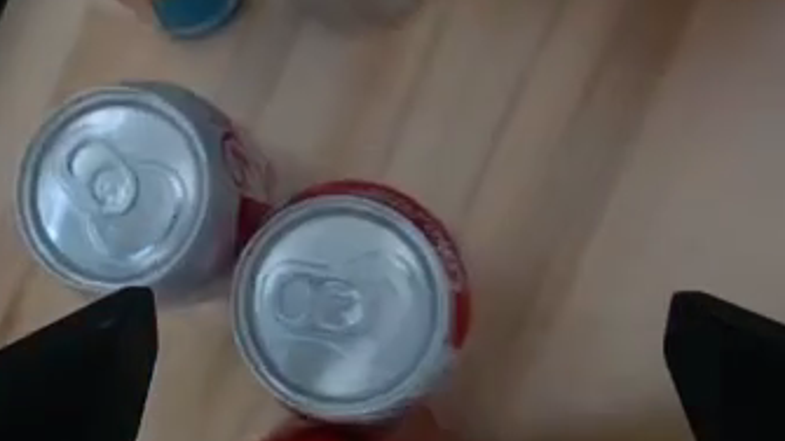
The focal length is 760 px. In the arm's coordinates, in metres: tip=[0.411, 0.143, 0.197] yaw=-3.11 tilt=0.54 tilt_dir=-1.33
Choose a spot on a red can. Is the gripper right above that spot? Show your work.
Red can: at (350, 306)
Going straight down, the gripper lands at: (432, 331)
Gap right in the image ~ -0.019 m
Gap up in the image ~ 0.006 m
Image right, in the arm's axes = (cos(yaw), sin(yaw)) = (cos(-3.11), sin(-3.11)) = (-1.000, -0.032)
Image up, in the arm's axes = (-sin(yaw), cos(yaw)) = (0.032, -1.000)
Move = gap right * image right + gap up * image up = -0.019 * (-1.000, -0.032) + 0.006 * (0.032, -1.000) = (0.019, -0.005) m
Goal = tip + move = (0.411, 0.143) + (0.019, -0.005) = (0.430, 0.138) m
Length of the move = sqrt(0.019**2 + (-0.005)**2) = 0.01965 m
Lined up (within 0.02 m)? 0.01965 < 0.02, so yes
